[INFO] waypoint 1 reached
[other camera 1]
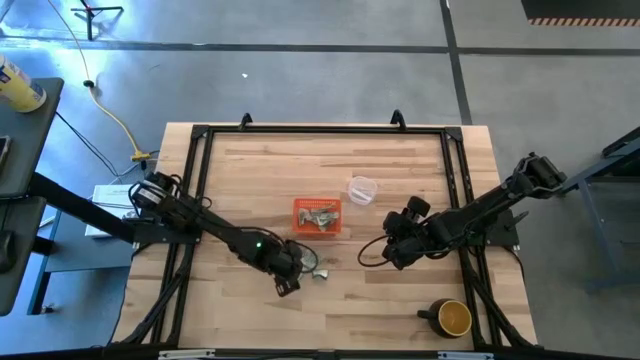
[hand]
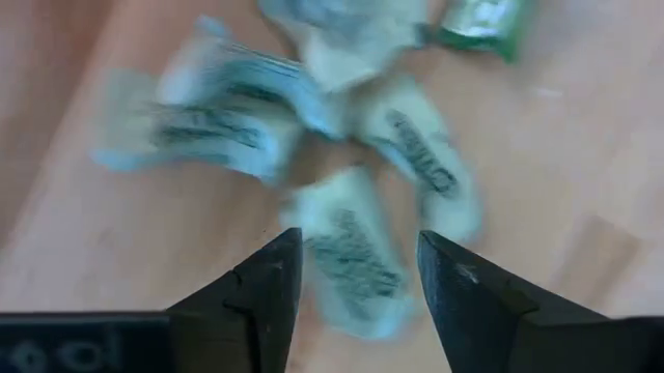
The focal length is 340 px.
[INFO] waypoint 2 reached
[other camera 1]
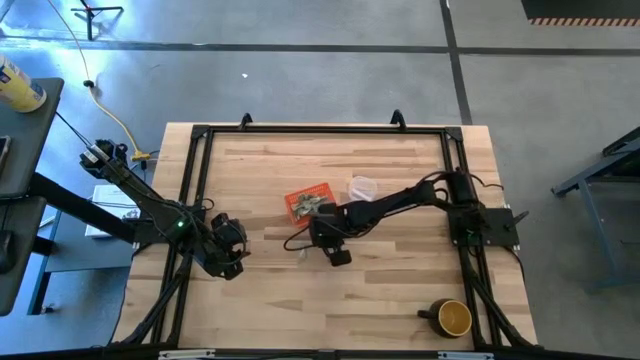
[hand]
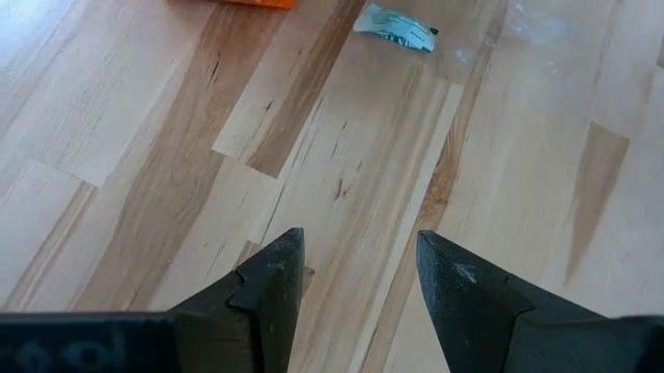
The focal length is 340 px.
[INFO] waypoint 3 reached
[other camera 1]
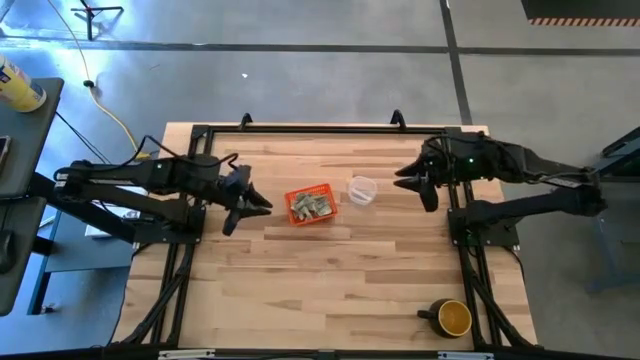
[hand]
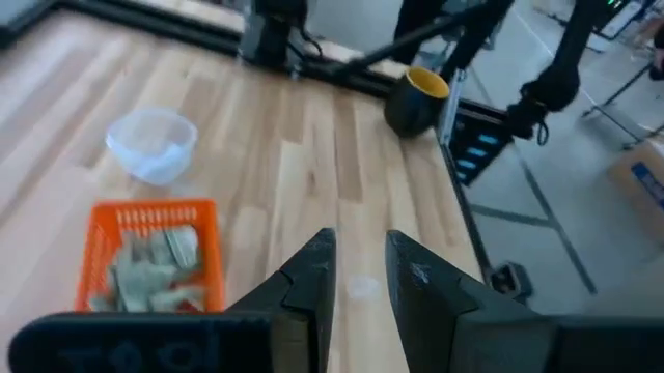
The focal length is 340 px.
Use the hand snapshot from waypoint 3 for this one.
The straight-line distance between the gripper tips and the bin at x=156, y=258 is 30cm.
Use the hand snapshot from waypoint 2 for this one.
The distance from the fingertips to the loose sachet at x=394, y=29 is 18cm.
